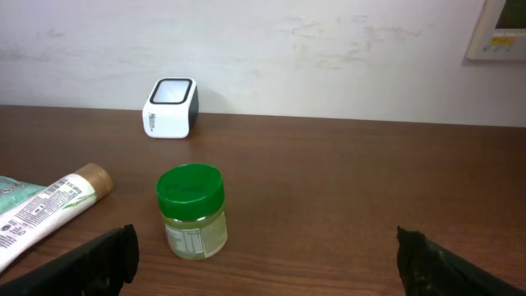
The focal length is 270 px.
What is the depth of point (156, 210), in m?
0.352
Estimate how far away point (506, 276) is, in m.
0.270
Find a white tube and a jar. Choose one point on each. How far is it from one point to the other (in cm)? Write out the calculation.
White tube: at (31, 220), depth ≈ 29.0 cm
Jar: at (191, 191), depth ≈ 25.5 cm
Offset in the image plane ≈ 18.9 cm
Depth offset = 29.0 - 25.5 = 3.5 cm
Total distance = √(offset in the image plane² + depth offset²) = √(18.9² + 3.5²) = 19.2 cm
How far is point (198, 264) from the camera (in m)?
0.282
